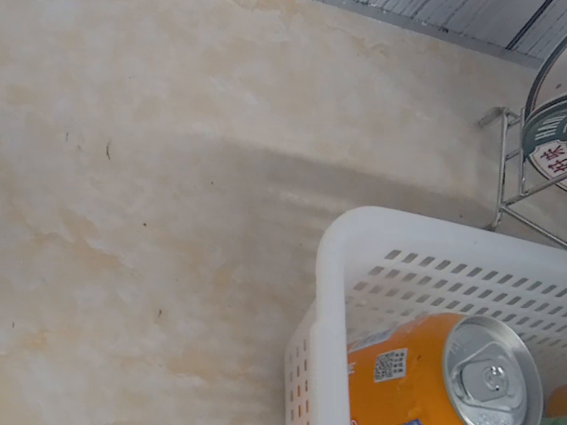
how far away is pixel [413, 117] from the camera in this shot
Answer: Pixel [413, 117] sits about 49.8 cm away.
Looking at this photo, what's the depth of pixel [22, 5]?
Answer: It's 34.5 cm away.
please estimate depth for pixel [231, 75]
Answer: That's 41.6 cm.
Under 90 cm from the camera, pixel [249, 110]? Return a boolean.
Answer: True
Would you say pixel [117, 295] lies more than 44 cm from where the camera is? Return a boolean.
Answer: False
